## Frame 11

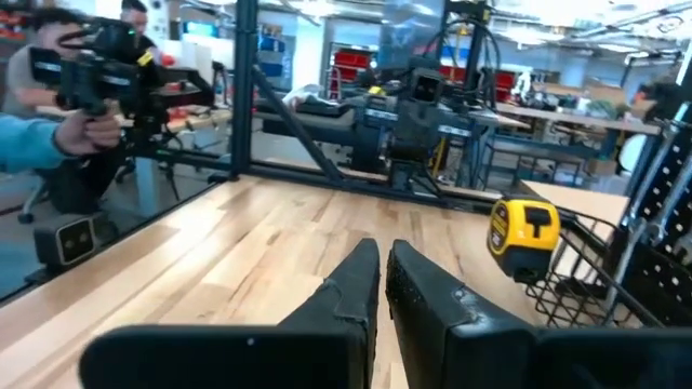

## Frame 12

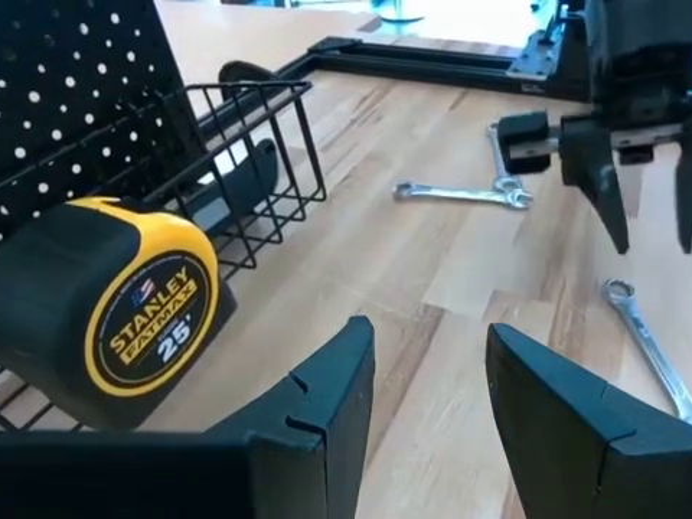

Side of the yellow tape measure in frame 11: right.
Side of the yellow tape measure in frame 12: left.
